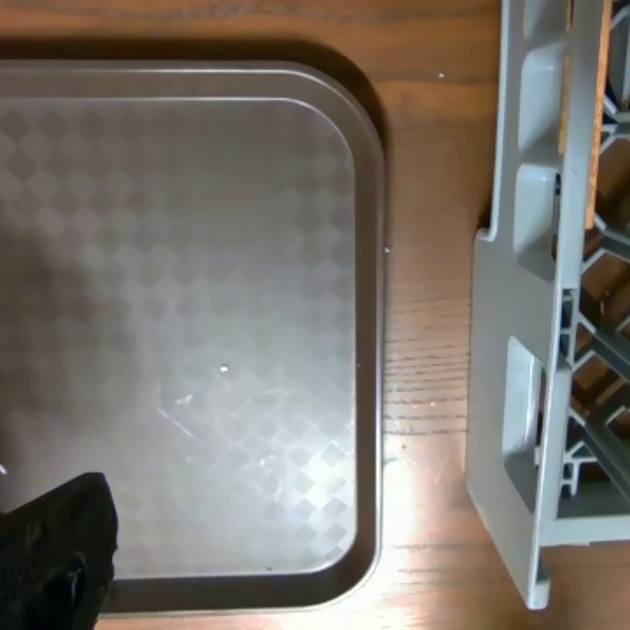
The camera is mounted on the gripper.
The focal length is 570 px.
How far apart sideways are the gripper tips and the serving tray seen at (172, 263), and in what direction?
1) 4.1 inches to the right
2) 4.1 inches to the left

2

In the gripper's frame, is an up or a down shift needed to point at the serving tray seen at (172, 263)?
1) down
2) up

1

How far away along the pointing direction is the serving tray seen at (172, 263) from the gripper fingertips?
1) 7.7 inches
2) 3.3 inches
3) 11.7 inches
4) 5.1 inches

1

